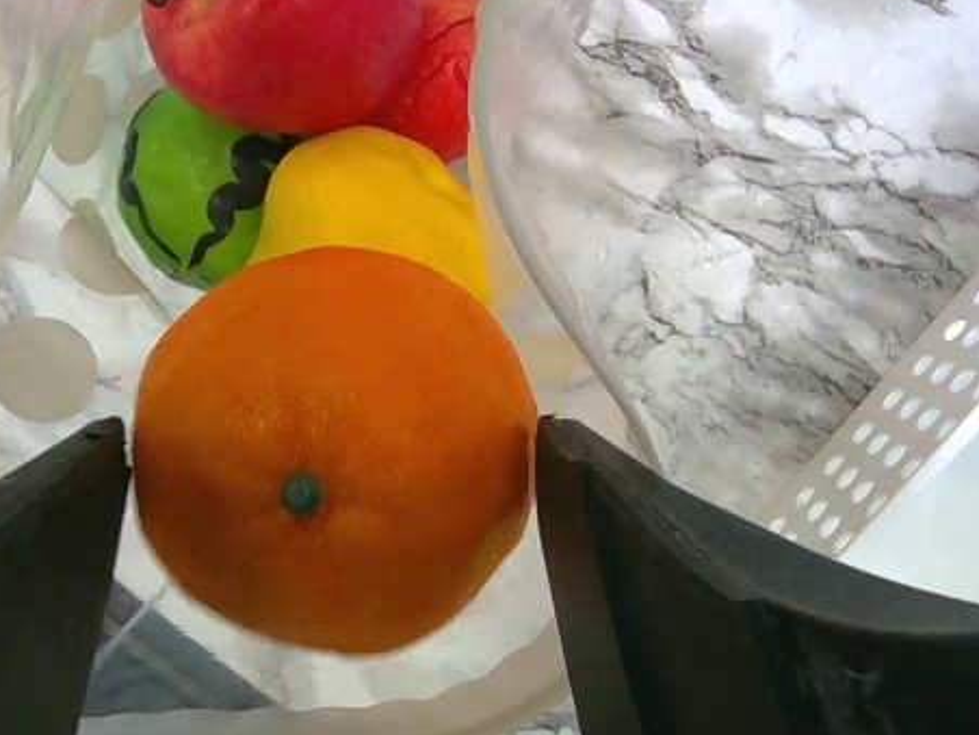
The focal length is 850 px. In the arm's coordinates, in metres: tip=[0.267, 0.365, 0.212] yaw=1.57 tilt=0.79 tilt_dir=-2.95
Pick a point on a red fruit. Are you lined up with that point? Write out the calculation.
Red fruit: pixel (280, 7)
Where the gripper would land, going straight down: (337, 440)
Offset right in the image ≈ -0.029 m
Offset up in the image ≈ 0.093 m
Image right, in the arm's axes = (cos(yaw), sin(yaw)) = (cos(1.57), sin(1.57)) = (0.001, 1.000)
Image up, in the arm's axes = (-sin(yaw), cos(yaw)) = (-1.000, 0.001)
Move = offset right · image right + offset up · image up = -0.029 · (0.001, 1.000) + 0.093 · (-1.000, 0.001) = (-0.093, -0.029) m
Goal = tip + move = (0.267, 0.365) + (-0.093, -0.029) = (0.174, 0.336) m
Distance to move = √((-0.093)² + (-0.029)²) = 0.097 m
Lined up (within 0.02 m)? 0.097 ≥ 0.02, so no
